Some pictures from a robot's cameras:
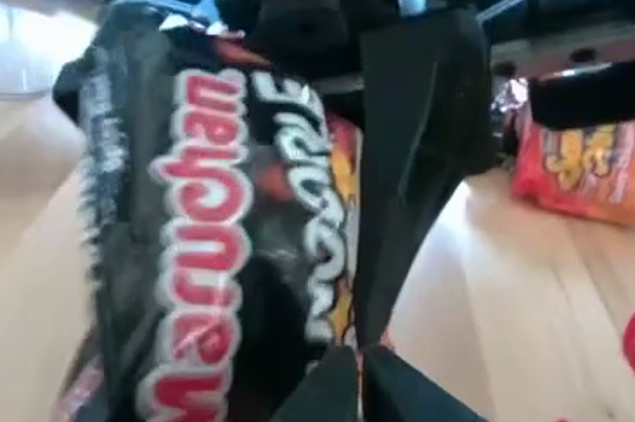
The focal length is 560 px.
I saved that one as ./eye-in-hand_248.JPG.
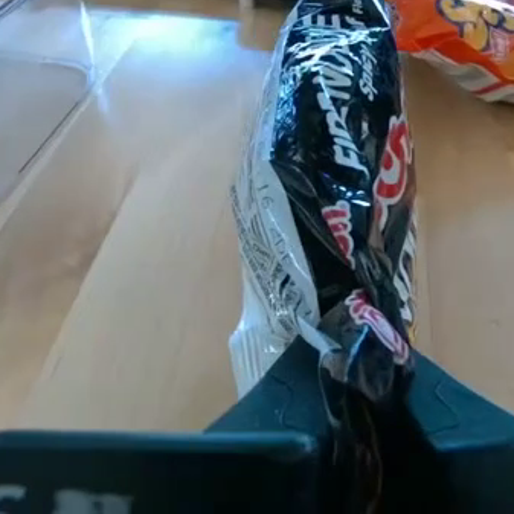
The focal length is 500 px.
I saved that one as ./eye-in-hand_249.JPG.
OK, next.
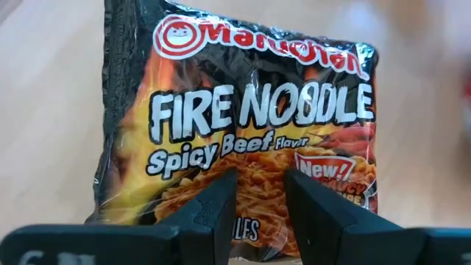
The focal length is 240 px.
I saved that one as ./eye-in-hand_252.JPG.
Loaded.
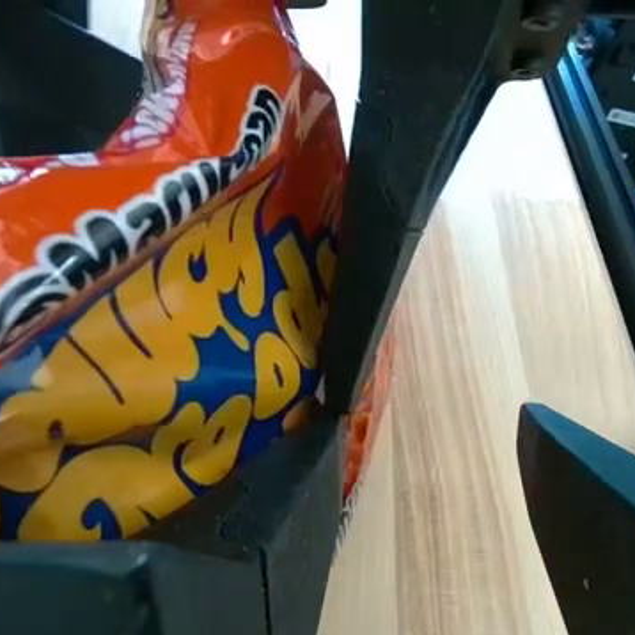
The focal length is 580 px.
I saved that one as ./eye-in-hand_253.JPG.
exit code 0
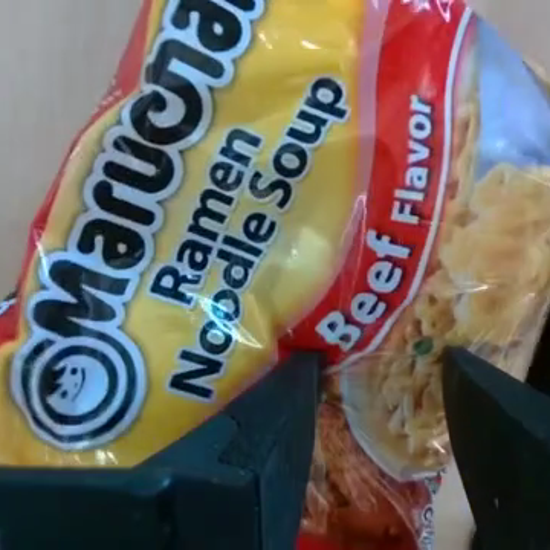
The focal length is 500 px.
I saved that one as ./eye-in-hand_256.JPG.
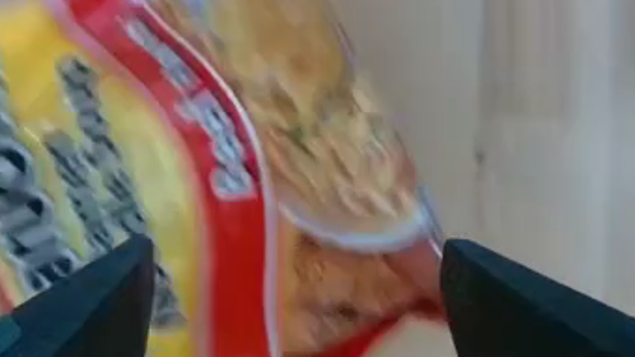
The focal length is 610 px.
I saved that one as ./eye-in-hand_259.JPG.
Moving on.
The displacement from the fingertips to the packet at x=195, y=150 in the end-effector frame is 2.1 cm left, 0.4 cm up and 4.8 cm forward.
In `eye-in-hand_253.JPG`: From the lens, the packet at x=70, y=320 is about 6.6 cm away.
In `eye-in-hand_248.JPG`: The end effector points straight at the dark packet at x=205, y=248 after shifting 2.9 cm left and 2.2 cm up.
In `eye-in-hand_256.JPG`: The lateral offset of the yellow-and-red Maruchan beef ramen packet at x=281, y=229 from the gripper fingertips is 1.9 cm left.
